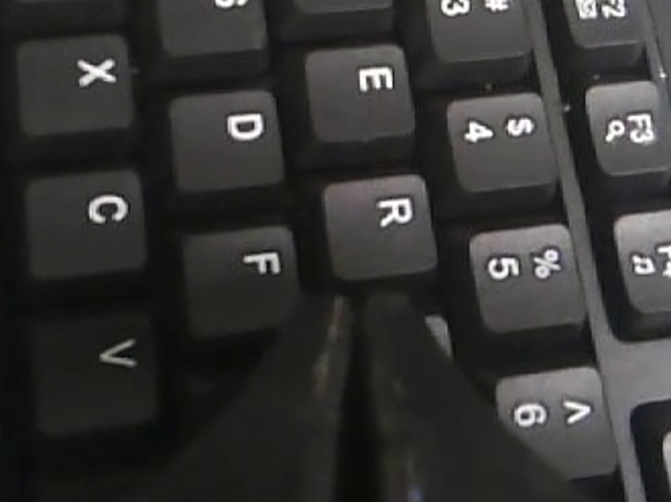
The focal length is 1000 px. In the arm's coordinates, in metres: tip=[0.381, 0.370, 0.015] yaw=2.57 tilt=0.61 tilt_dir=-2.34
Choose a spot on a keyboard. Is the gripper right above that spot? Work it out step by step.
Keyboard: pixel (161, 17)
Spot straight below the gripper: (346, 418)
Gap right in the picture ~ -0.025 m
Gap up in the picture ~ 0.053 m
Picture right, in the arm's axes = (cos(yaw), sin(yaw)) = (cos(2.57), sin(2.57)) = (-0.841, 0.541)
Picture up, in the arm's axes = (-sin(yaw), cos(yaw)) = (-0.541, -0.841)
Move = gap right * picture right + gap up * picture up = -0.025 * (-0.841, 0.541) + 0.053 * (-0.541, -0.841) = (-0.008, -0.058) m
Goal = tip + move = (0.381, 0.370) + (-0.008, -0.058) = (0.373, 0.312) m
Distance to move = sqrt((-0.008)**2 + (-0.058)**2) = 0.059 m
Lined up (within 0.02 m)? 0.059 >= 0.02, so no
